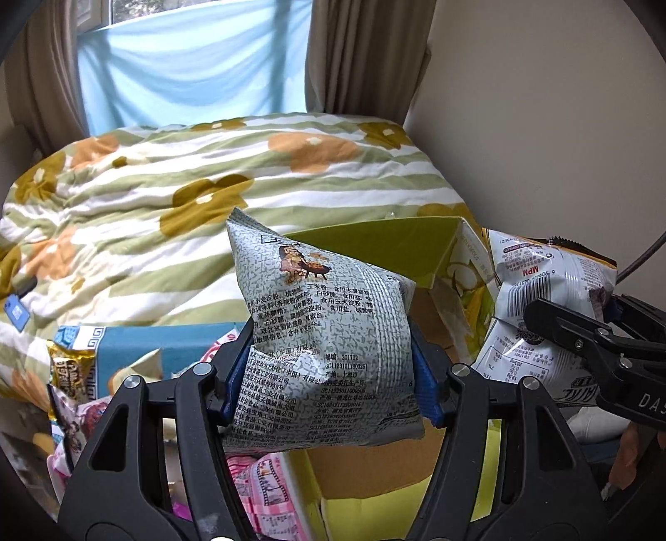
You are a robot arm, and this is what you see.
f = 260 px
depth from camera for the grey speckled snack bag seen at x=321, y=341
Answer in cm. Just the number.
8
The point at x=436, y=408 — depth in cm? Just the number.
6
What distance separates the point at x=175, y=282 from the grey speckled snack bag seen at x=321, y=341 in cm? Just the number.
52
